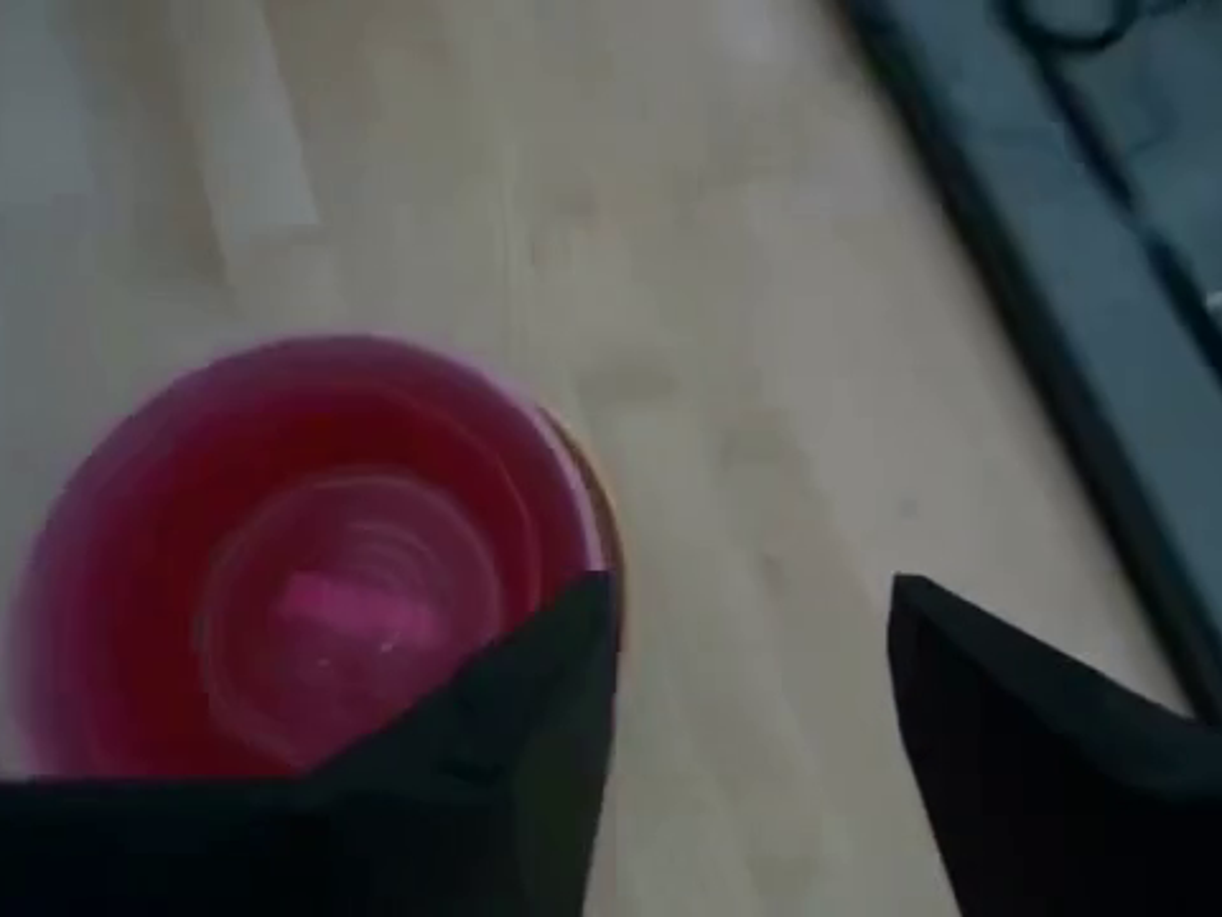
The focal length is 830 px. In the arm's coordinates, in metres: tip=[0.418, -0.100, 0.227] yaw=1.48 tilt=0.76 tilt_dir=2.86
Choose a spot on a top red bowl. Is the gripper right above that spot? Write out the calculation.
Top red bowl: pixel (319, 523)
Where the gripper would land: (583, 728)
Gap right in the image ≈ -0.090 m
Gap up in the image ≈ 0.055 m
Image right, in the arm's axes = (cos(yaw), sin(yaw)) = (cos(1.48), sin(1.48)) = (0.091, 0.996)
Image up, in the arm's axes = (-sin(yaw), cos(yaw)) = (-0.996, 0.091)
Move = gap right * image right + gap up * image up = -0.090 * (0.091, 0.996) + 0.055 * (-0.996, 0.091) = (-0.063, -0.085) m
Goal = tip + move = (0.418, -0.100) + (-0.063, -0.085) = (0.355, -0.185) m
Length of the move = sqrt((-0.063)^2 + (-0.085)^2) = 0.106 m
Lined up (within 0.02 m)? 0.106 >= 0.02, so no
